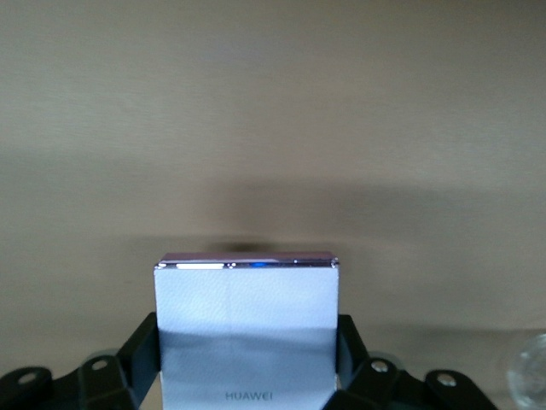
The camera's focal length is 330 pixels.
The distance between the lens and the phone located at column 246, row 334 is 5 in.
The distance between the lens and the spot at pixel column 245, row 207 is 7 in.
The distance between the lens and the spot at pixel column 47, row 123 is 7 in.
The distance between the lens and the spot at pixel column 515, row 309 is 8 in.
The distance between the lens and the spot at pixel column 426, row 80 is 7 in.
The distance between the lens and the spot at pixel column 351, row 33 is 7 in.
